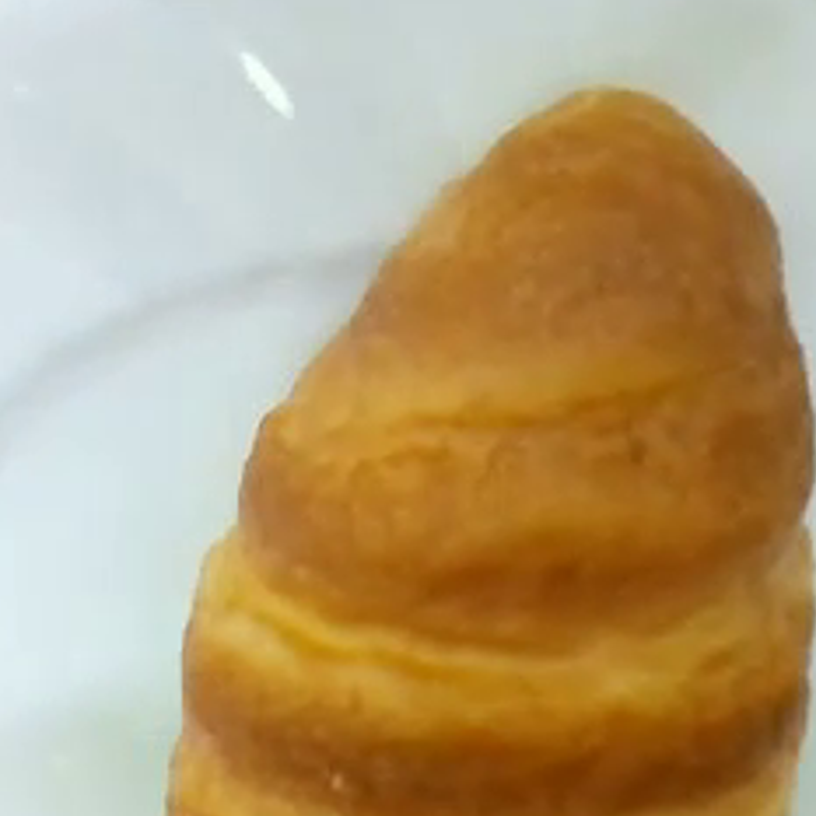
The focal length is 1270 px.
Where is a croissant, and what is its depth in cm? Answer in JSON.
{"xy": [513, 639], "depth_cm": 9.7}
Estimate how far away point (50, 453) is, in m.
0.137
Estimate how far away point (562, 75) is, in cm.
11.7
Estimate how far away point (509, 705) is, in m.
0.097
